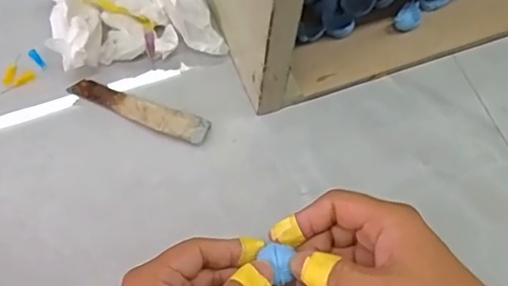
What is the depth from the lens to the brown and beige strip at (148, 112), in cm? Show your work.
Edges: (67, 88), (207, 135)
Real size across the line of sight: about 11.8 cm
Size in the image = sqrt((207 - 67)^2 + (135 - 88)^2) = 148 px
Focal length: about 570 px
Depth = focal length * real size / size in the image = 570 * 11.8 / 148 = 45.4 cm
